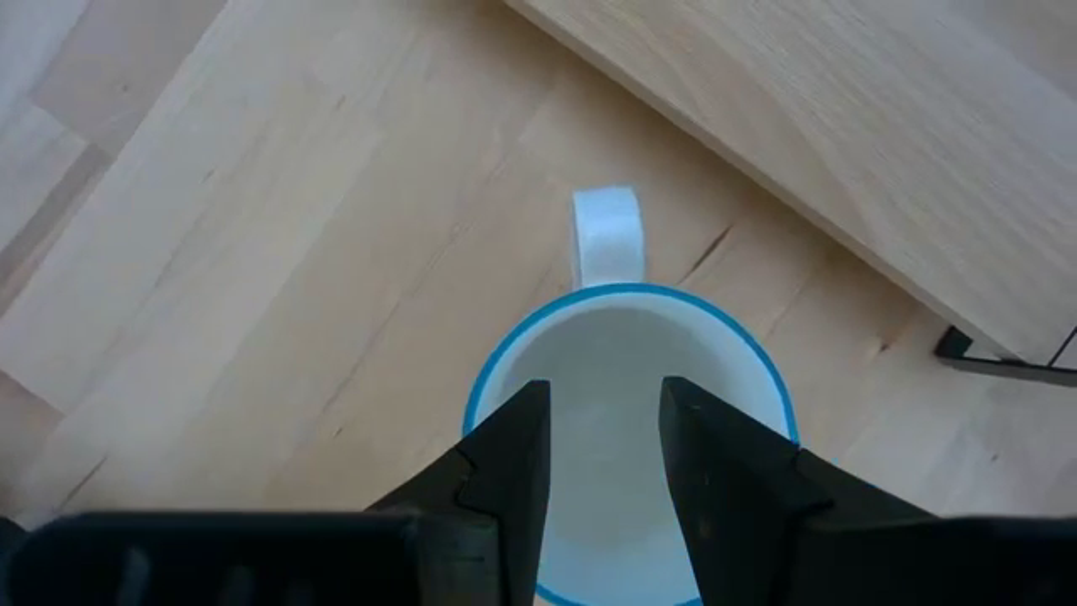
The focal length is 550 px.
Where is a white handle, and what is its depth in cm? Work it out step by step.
Position in the image: (611, 261)
Edge pixels: (576, 238), (643, 238)
Size in pixels = 643 - 576 = 67 px
Actual size: about 1.8 cm
Distance from the camera = focal length * actual size / size in pixels = 550 * 1.8 / 67 = 14.8 cm
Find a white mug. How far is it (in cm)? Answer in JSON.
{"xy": [626, 334], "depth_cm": 13.7}
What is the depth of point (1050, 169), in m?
0.200
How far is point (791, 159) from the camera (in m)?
0.199
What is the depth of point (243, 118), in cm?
23.4
